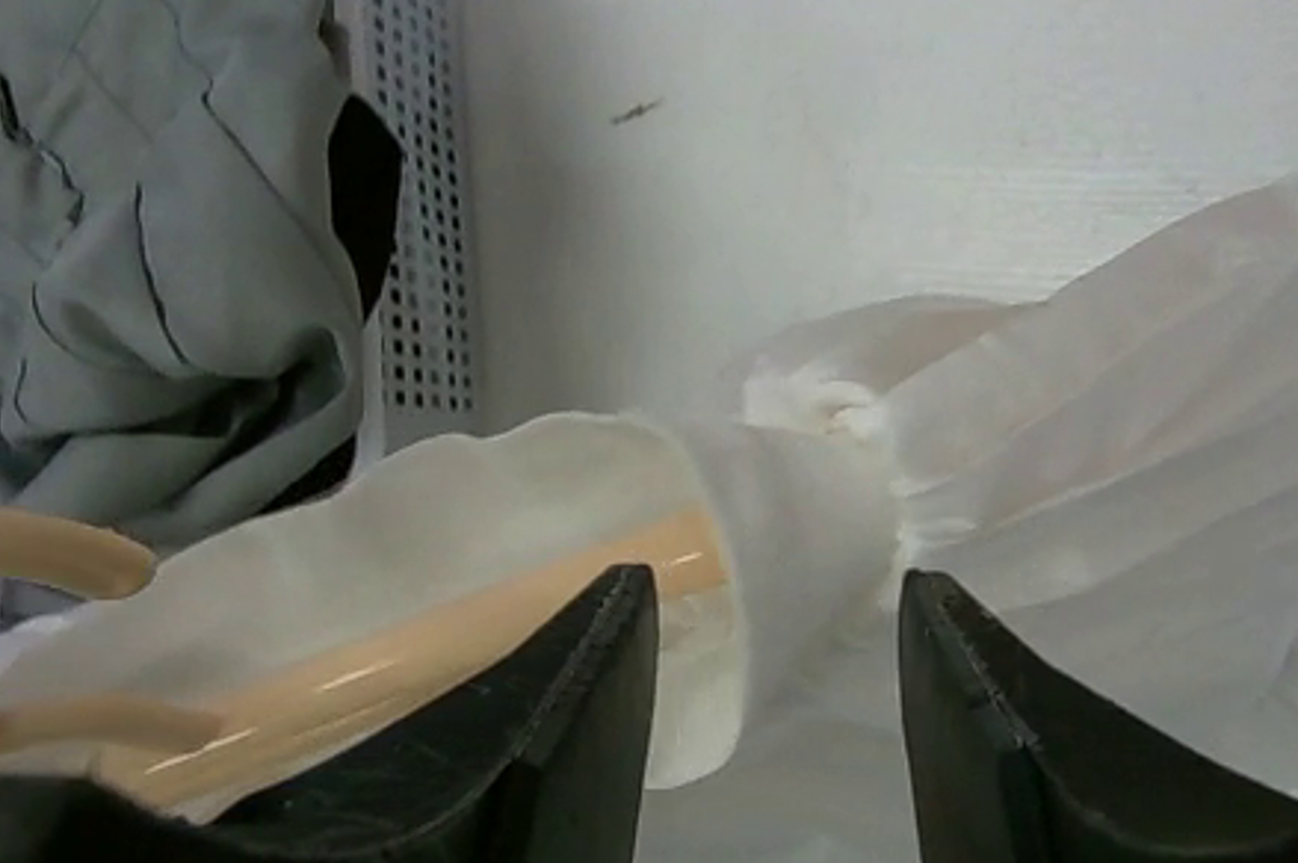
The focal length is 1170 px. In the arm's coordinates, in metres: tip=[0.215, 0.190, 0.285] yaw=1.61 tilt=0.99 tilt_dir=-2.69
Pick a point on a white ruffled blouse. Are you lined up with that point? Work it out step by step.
White ruffled blouse: at (1198, 468)
Going straight down, the gripper lands at: (877, 553)
Gap right in the picture ≈ 0.035 m
Gap up in the picture ≈ 0.013 m
Picture right, in the arm's axes = (cos(yaw), sin(yaw)) = (cos(1.61), sin(1.61)) = (-0.039, 0.999)
Picture up, in the arm's axes = (-sin(yaw), cos(yaw)) = (-0.999, -0.039)
Move = gap right × picture right + gap up × picture up = 0.035 × (-0.039, 0.999) + 0.013 × (-0.999, -0.039) = (-0.014, 0.034) m
Goal = tip + move = (0.215, 0.190) + (-0.014, 0.034) = (0.201, 0.224) m
Distance to move = √((-0.014)² + 0.034²) = 0.037 m
Lined up (within 0.02 m)? 0.037 ≥ 0.02, so no
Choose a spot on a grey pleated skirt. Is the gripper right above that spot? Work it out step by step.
Grey pleated skirt: at (107, 140)
Going straight down, the gripper lands at: (877, 553)
Gap right in the picture ≈ -0.371 m
Gap up in the picture ≈ 0.129 m
Picture right, in the arm's axes = (cos(yaw), sin(yaw)) = (cos(1.61), sin(1.61)) = (-0.039, 0.999)
Picture up, in the arm's axes = (-sin(yaw), cos(yaw)) = (-0.999, -0.039)
Move = gap right × picture right + gap up × picture up = -0.371 × (-0.039, 0.999) + 0.129 × (-0.999, -0.039) = (-0.114, -0.376) m
Goal = tip + move = (0.215, 0.190) + (-0.114, -0.376) = (0.101, -0.186) m
Distance to move = √((-0.114)² + (-0.376)²) = 0.393 m
Lined up (within 0.02 m)? 0.393 ≥ 0.02, so no
